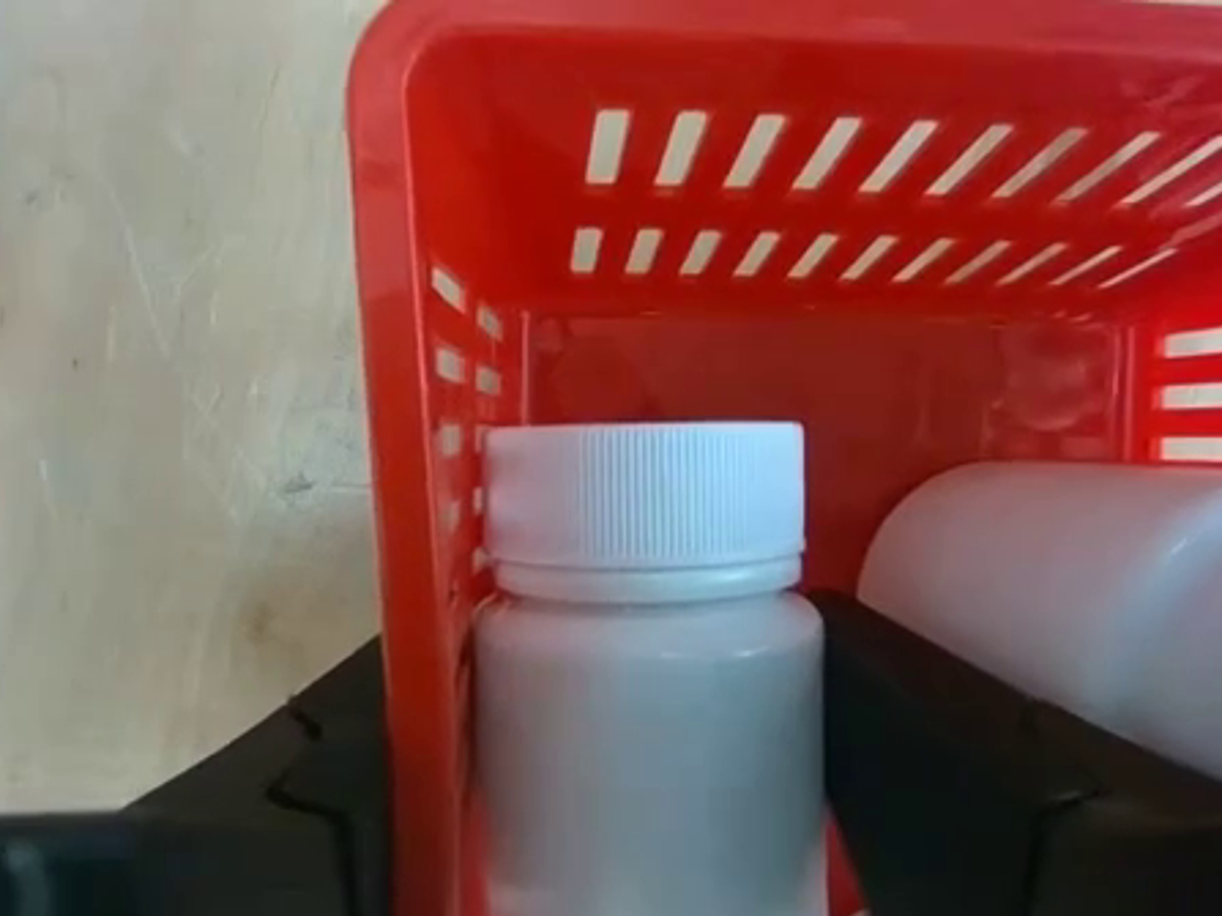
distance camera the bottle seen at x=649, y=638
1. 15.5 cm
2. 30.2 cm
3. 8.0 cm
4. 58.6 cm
3.
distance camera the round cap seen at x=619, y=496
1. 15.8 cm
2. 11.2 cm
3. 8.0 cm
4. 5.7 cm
3.
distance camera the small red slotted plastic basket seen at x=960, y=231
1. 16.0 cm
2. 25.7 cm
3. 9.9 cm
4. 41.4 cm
3.
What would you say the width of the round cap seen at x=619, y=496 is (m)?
0.013 m.
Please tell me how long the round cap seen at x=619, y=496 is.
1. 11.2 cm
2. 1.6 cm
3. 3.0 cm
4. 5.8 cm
3.
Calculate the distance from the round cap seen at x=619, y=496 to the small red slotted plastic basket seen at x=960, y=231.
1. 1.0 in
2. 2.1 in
2.
